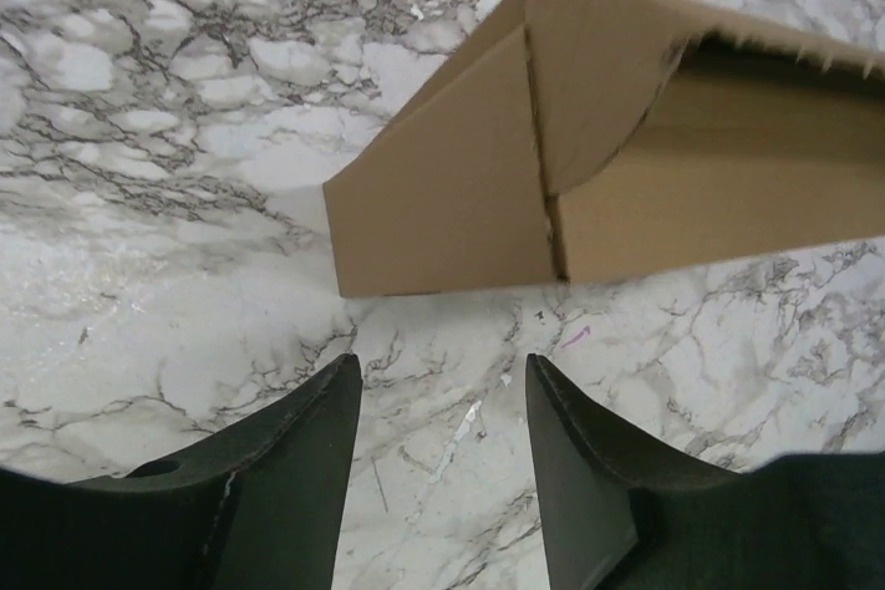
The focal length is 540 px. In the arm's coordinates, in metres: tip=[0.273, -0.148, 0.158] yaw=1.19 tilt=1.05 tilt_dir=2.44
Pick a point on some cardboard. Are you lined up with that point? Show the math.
Cardboard: at (593, 85)
Going straight down, the gripper lands at: (313, 357)
Offset right in the image ≈ 0.008 m
Offset up in the image ≈ 0.059 m
Image right, in the arm's axes = (cos(yaw), sin(yaw)) = (cos(1.19), sin(1.19)) = (0.372, 0.928)
Image up, in the arm's axes = (-sin(yaw), cos(yaw)) = (-0.928, 0.372)
Move = offset right × image right + offset up × image up = 0.008 × (0.372, 0.928) + 0.059 × (-0.928, 0.372) = (-0.052, 0.029) m
Target = tip + move = (0.273, -0.148) + (-0.052, 0.029) = (0.221, -0.119) m
Length of the move = √((-0.052)² + 0.029²) = 0.060 m
Lined up (within 0.02 m)? 0.060 ≥ 0.02, so no
